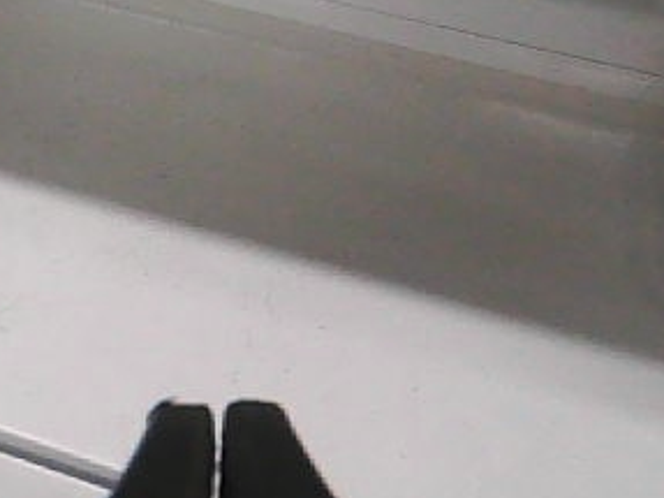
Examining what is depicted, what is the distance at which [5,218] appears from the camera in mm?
518

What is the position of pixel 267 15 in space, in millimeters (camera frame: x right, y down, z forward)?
(-38, -140, 681)

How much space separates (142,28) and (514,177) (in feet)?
0.76

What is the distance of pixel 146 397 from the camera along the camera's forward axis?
44.7 cm

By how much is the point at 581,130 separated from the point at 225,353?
257 millimetres

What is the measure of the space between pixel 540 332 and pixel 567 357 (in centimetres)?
1.7

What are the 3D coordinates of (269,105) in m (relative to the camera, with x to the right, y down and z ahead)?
(-0.033, -0.077, 0.612)

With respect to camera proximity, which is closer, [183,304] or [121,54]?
[183,304]

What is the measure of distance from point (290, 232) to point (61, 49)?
0.19 meters

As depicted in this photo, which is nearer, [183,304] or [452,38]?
[183,304]

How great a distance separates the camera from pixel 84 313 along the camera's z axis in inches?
18.81

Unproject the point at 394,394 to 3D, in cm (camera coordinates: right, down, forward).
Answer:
(2.5, 5.8, 46.5)

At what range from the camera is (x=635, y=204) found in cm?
58.1

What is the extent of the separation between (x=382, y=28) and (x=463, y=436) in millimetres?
293

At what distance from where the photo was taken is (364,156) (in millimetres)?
587

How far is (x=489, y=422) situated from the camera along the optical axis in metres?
0.46

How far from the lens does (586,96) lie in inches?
25.63

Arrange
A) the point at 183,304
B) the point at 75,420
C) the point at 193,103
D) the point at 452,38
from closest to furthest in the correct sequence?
the point at 75,420, the point at 183,304, the point at 193,103, the point at 452,38

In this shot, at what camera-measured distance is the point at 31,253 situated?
502mm

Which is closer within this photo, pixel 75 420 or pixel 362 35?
pixel 75 420

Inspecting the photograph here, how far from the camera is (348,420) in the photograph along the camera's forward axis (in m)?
0.45

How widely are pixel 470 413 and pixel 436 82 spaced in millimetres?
243

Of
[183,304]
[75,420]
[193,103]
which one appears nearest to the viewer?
[75,420]
